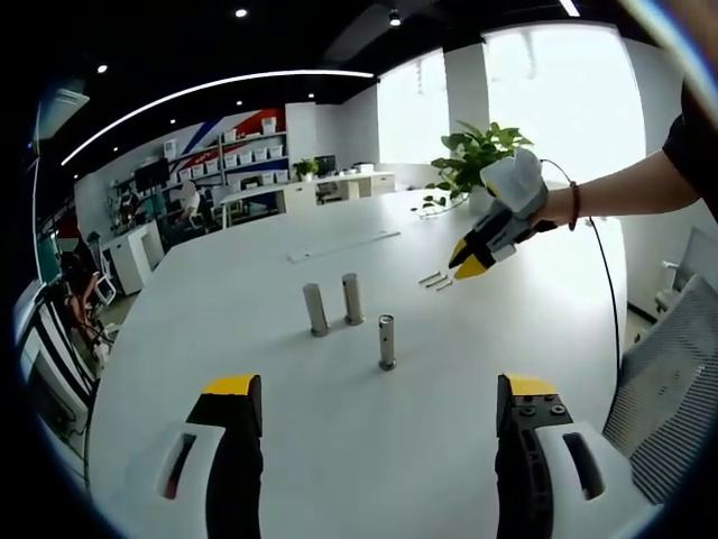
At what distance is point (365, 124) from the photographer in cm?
421.3

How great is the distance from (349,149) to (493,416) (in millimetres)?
5682

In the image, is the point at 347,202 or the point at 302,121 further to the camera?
the point at 302,121

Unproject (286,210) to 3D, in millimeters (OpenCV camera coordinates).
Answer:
(-1049, -764, 2667)

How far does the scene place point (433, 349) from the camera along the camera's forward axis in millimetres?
253

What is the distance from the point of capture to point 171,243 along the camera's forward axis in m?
2.81

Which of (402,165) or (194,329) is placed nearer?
(194,329)

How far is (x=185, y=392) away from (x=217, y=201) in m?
4.71

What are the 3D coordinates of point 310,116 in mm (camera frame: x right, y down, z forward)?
(-1442, -3579, 4414)

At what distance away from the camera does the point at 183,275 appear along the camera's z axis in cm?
47.4

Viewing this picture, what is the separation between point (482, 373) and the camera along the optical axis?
0.701ft

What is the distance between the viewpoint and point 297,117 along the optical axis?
429.2cm

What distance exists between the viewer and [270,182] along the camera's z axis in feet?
14.38

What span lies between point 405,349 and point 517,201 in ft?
0.72

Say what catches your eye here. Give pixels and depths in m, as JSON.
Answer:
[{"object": "potted plant", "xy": [482, 157], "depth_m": 0.691}, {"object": "metal pins", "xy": [387, 343], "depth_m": 0.217}]

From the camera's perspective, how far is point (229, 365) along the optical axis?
23.4 cm

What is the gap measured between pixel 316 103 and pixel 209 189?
3.10 m

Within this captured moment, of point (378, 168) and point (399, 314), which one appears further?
point (378, 168)
